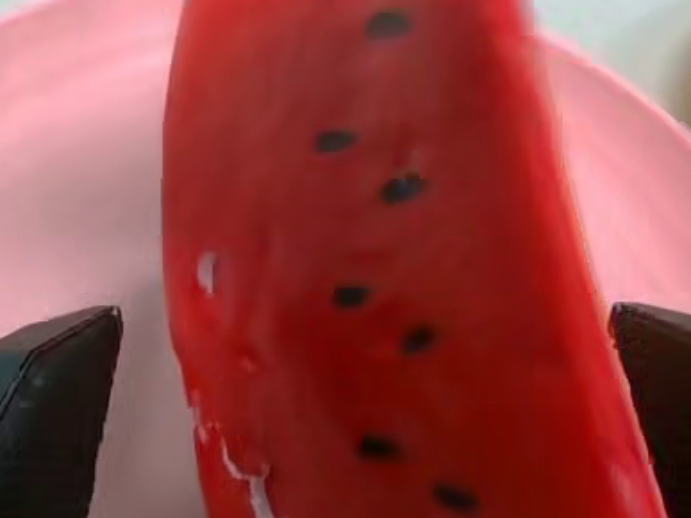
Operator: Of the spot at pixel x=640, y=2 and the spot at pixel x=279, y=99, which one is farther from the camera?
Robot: The spot at pixel x=640, y=2.
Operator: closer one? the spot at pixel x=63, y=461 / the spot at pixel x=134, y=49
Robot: The spot at pixel x=63, y=461.
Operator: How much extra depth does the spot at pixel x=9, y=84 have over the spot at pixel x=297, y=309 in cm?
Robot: 8.4 cm.
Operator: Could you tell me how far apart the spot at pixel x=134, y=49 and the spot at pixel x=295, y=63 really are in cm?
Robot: 12.1 cm.
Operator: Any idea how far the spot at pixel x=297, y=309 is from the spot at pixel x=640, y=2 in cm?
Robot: 20.2 cm.
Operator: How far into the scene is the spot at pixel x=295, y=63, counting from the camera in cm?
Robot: 6.9 cm.
